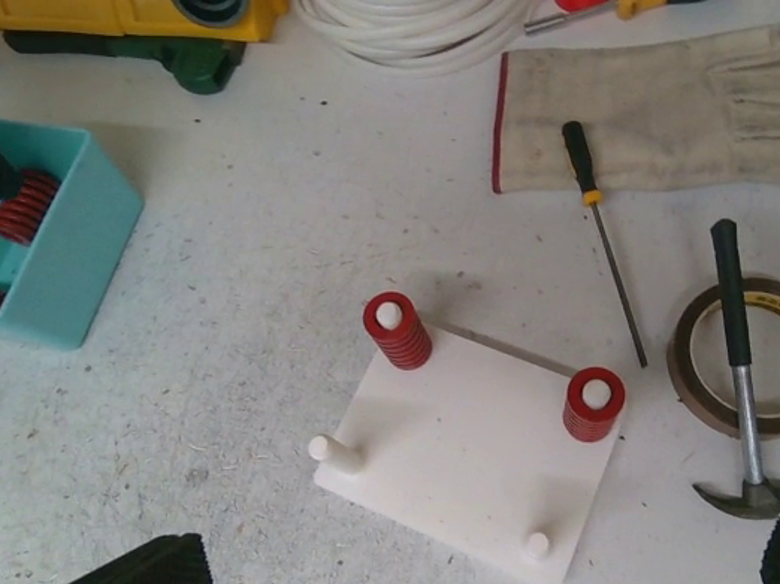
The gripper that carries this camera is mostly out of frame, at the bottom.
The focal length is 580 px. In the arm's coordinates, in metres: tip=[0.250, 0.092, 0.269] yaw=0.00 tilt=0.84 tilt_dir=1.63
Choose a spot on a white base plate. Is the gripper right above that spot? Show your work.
White base plate: at (475, 463)
Spot straight below the gripper: (509, 573)
Gap right in the picture ≈ -0.018 m
Gap up in the picture ≈ 0.061 m
Picture right, in the arm's axes = (cos(yaw), sin(yaw)) = (cos(0.00), sin(0.00)) = (1.000, 0.000)
Picture up, in the arm's axes = (-sin(yaw), cos(yaw)) = (0.000, 1.000)
Move = gap right × picture right + gap up × picture up = -0.018 × (1.000, 0.000) + 0.061 × (0.000, 1.000) = (-0.018, 0.061) m
New position = tip + move = (0.250, 0.092) + (-0.018, 0.061) = (0.232, 0.153) m
Length of the move = √((-0.018)² + 0.061²) = 0.064 m
Lined up (within 0.02 m)? 0.064 ≥ 0.02, so no
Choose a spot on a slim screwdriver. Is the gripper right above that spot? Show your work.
Slim screwdriver: at (574, 138)
Spot straight below the gripper: (509, 573)
Gap right in the picture ≈ 0.051 m
Gap up in the picture ≈ 0.276 m
Picture right, in the arm's axes = (cos(yaw), sin(yaw)) = (cos(0.00), sin(0.00)) = (1.000, 0.000)
Picture up, in the arm's axes = (-sin(yaw), cos(yaw)) = (0.000, 1.000)
Move = gap right × picture right + gap up × picture up = 0.051 × (1.000, 0.000) + 0.276 × (0.000, 1.000) = (0.051, 0.276) m
New position = tip + move = (0.250, 0.092) + (0.051, 0.276) = (0.301, 0.368) m
Length of the move = √(0.051² + 0.276²) = 0.281 m
Lined up (within 0.02 m)? 0.281 ≥ 0.02, so no
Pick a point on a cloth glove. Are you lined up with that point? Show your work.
Cloth glove: at (723, 108)
Spot straight below the gripper: (509, 573)
Gap right in the picture ≈ 0.157 m
Gap up in the picture ≈ 0.301 m
Picture right, in the arm's axes = (cos(yaw), sin(yaw)) = (cos(0.00), sin(0.00)) = (1.000, 0.000)
Picture up, in the arm's axes = (-sin(yaw), cos(yaw)) = (0.000, 1.000)
Move = gap right × picture right + gap up × picture up = 0.157 × (1.000, 0.000) + 0.301 × (0.000, 1.000) = (0.157, 0.301) m
New position = tip + move = (0.250, 0.092) + (0.157, 0.301) = (0.407, 0.393) m
Length of the move = √(0.157² + 0.301²) = 0.339 m
Lined up (within 0.02 m)? 0.339 ≥ 0.02, so no
